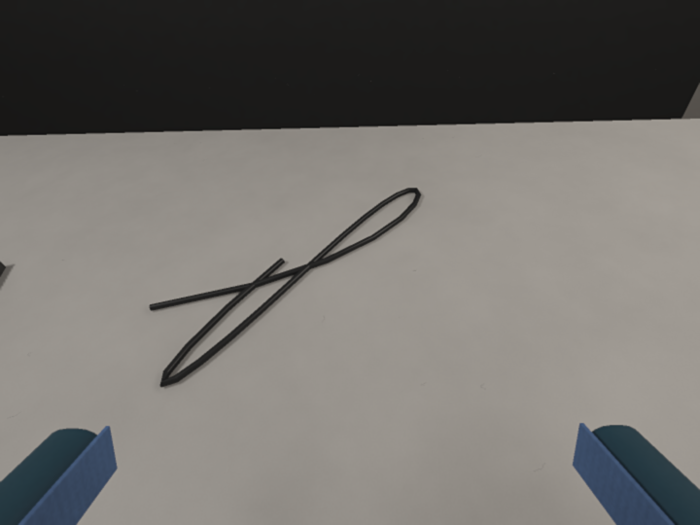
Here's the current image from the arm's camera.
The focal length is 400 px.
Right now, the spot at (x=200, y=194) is 13.3 inches from the gripper tips.
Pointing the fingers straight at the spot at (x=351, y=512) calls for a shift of 0.1 inches right and 3.6 inches down.
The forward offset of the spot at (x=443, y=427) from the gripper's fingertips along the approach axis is 3.8 inches.
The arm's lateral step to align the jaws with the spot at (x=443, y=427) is 1.9 inches right.
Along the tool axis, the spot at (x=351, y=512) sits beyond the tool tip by 2.7 inches.
